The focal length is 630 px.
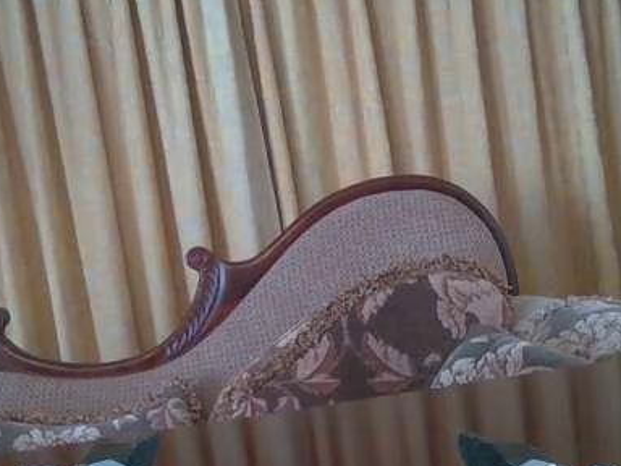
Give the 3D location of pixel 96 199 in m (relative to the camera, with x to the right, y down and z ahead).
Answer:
(-0.721, -0.110, 2.119)

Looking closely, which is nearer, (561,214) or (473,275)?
(473,275)

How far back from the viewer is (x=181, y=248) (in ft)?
6.96

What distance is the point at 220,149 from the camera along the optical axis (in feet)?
6.96

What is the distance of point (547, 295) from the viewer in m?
2.23

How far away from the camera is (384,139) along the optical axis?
2205mm

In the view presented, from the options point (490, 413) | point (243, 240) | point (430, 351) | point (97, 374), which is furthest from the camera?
point (243, 240)

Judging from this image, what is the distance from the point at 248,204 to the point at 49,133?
71.5 centimetres

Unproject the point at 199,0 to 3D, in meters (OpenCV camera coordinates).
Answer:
(-0.366, -0.759, 2.148)

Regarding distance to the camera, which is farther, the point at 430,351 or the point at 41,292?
the point at 41,292

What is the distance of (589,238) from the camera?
2.21 m

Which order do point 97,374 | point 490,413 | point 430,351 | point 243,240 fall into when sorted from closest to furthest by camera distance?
point 490,413 < point 430,351 < point 97,374 < point 243,240

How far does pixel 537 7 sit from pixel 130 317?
5.743ft

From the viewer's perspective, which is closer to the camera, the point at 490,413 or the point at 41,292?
the point at 490,413

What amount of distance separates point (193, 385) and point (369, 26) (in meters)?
1.38

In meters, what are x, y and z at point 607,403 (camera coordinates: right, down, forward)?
(0.198, 0.114, 0.420)

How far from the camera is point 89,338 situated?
2132 millimetres

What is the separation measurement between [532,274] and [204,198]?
116.0 centimetres

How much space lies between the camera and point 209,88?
7.004ft

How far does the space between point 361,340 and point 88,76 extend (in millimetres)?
1377

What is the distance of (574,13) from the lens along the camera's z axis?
2.24 m

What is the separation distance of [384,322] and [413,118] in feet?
3.51

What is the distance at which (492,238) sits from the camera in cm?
165.5
